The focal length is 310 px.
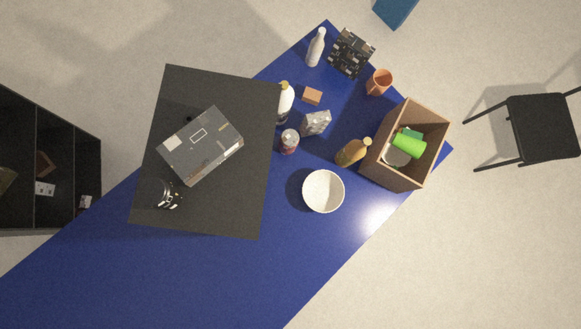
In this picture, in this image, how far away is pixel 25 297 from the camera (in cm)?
112.7

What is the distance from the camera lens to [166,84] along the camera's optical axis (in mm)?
781

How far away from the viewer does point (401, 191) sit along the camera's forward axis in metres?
1.30

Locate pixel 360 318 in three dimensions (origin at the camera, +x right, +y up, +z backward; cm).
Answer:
(46.5, -101.9, -206.7)

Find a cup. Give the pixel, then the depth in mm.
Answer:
(409, 144), 1180 mm

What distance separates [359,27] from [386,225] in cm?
155.7

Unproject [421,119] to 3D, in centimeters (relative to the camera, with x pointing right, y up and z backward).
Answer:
(54.6, 18.7, -129.7)

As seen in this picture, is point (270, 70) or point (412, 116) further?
point (270, 70)

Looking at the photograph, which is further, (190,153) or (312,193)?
(312,193)

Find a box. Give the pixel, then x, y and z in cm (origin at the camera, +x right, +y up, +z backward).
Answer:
(312, 96), at (9.4, 29.7, -135.8)

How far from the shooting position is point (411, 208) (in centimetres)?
225.3

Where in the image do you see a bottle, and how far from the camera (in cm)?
(352, 152), 116.1 cm

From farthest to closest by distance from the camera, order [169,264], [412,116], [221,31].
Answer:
[221,31], [412,116], [169,264]

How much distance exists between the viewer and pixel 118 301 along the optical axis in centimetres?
116.0

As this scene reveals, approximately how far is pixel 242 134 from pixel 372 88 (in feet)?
2.60

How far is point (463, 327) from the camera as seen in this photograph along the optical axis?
2133mm

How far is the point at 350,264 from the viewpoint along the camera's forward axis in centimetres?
212.6

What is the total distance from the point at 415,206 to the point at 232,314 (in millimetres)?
1572

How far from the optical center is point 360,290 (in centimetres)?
210.2

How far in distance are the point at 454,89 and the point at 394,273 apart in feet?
4.94
